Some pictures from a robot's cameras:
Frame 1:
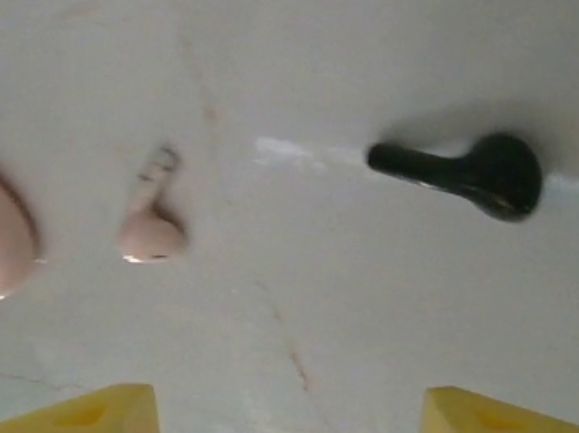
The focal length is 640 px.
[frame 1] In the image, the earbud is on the left.
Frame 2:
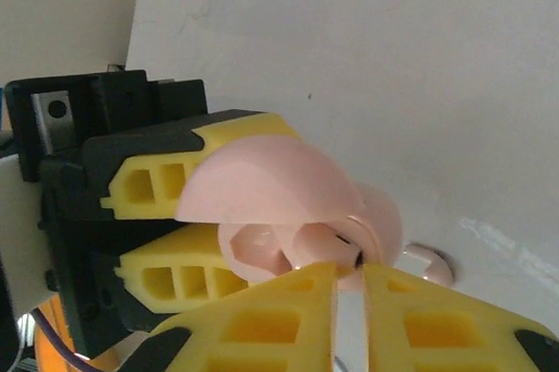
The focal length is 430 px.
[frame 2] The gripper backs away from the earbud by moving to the left.
